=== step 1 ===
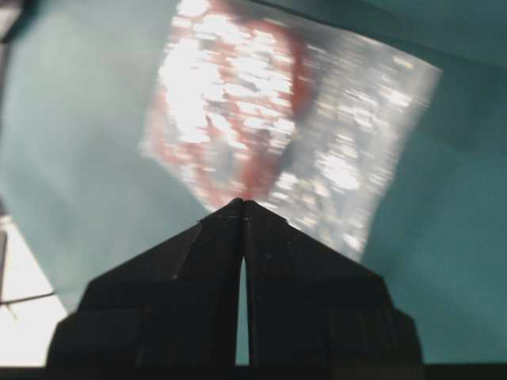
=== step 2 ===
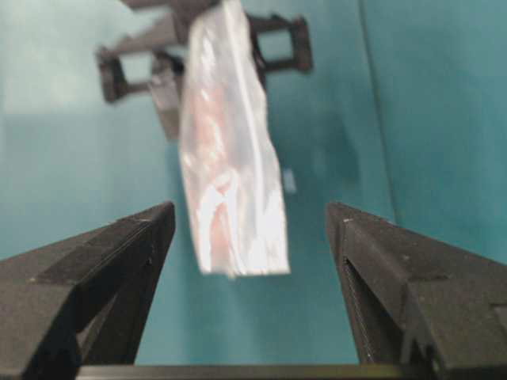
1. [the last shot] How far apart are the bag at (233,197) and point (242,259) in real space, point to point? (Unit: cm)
That's roughly 3 centimeters.
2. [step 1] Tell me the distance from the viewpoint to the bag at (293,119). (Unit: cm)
Looks like 31 centimeters.
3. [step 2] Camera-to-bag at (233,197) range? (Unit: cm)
Close to 27 centimeters.
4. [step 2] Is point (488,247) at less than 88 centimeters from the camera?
yes
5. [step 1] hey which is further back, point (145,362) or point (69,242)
Point (69,242) is further.
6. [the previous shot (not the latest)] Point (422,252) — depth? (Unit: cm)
25 centimeters or so.
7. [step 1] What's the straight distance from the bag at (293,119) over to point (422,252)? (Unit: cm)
The distance is about 11 centimeters.
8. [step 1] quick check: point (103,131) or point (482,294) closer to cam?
Point (482,294).
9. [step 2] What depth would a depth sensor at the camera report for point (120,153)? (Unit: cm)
About 45 centimeters from the camera.
